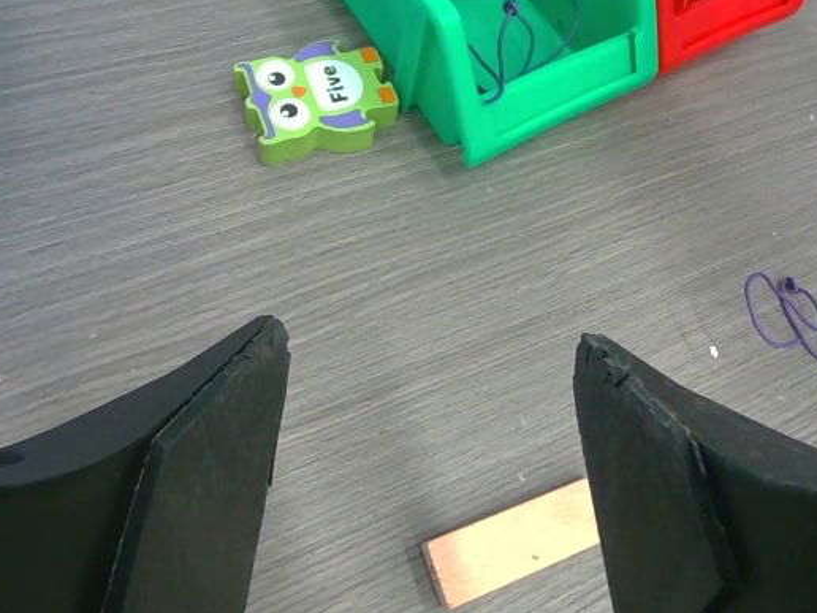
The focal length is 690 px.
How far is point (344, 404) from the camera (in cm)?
28.2
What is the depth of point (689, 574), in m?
0.082
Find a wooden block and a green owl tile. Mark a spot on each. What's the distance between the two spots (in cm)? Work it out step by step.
Wooden block: at (501, 548), depth ≈ 25.6 cm
Green owl tile: at (319, 97), depth ≈ 32.0 cm
Offset in the image plane ≈ 20.1 cm
Depth offset = 32.0 - 25.6 = 6.4 cm
Distance = √(offset in the image plane² + depth offset²) = √(20.1² + 6.4²) = 21.1 cm
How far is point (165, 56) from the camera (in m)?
0.336
